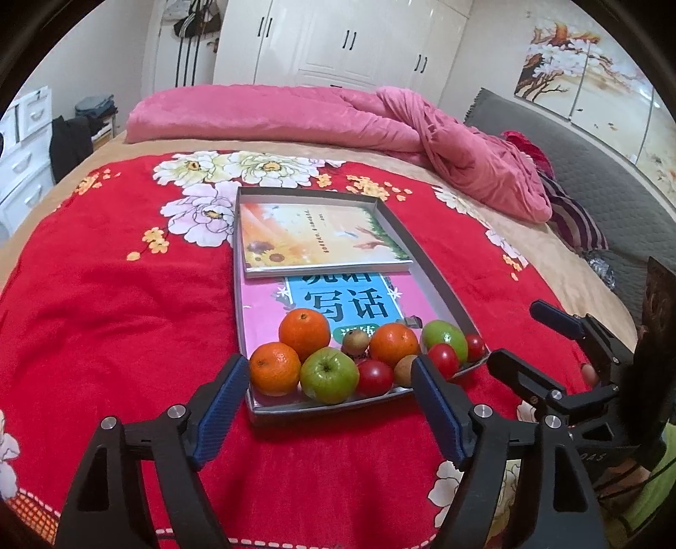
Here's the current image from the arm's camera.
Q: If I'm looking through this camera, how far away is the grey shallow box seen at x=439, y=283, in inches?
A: 11.5
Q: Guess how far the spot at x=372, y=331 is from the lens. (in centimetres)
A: 24.5
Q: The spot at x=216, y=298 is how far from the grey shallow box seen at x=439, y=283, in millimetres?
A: 244
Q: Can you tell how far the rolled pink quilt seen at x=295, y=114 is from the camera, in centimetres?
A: 60.1
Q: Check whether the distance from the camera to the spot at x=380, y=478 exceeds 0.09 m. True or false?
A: true
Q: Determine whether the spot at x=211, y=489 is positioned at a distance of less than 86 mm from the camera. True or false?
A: false
